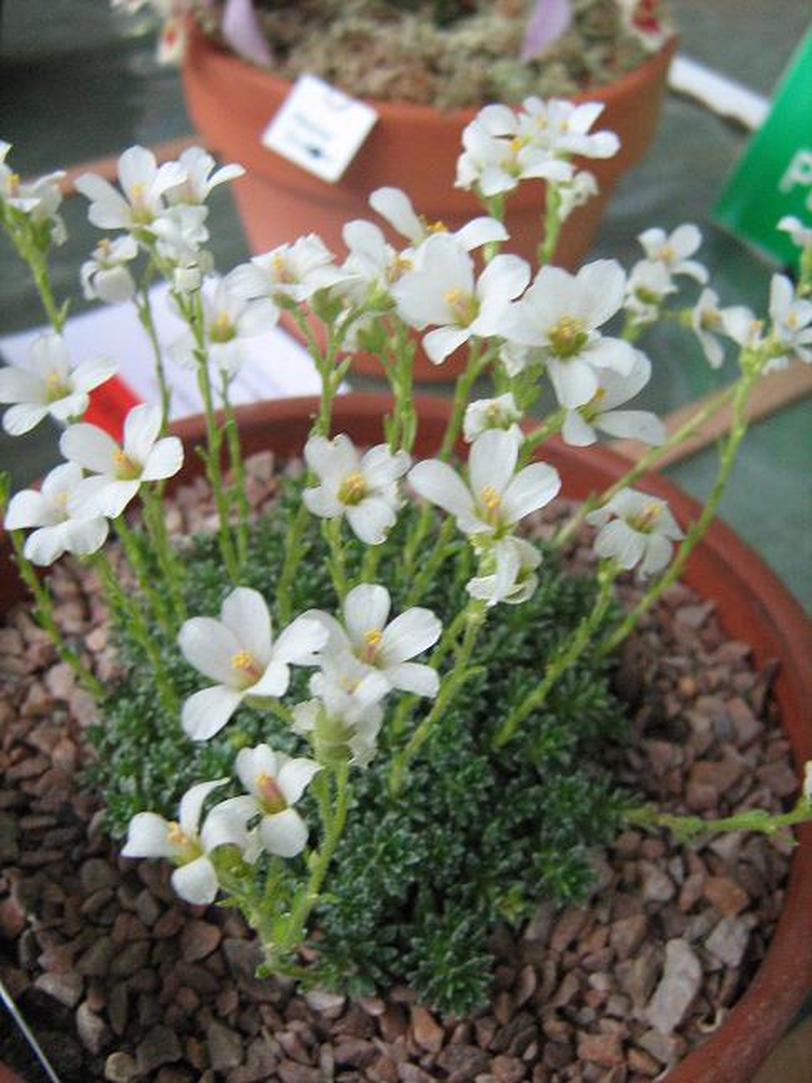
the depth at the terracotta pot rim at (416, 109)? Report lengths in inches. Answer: approx. 19.8 in
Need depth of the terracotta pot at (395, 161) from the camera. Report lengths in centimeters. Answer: approx. 51.1 cm
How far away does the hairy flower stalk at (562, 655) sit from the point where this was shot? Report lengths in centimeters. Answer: approx. 39.1 cm
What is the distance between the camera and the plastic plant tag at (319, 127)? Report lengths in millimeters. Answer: approx. 507 mm
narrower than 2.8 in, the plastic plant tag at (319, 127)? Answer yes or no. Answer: yes
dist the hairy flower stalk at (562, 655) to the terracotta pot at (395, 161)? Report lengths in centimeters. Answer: approx. 18.9 cm
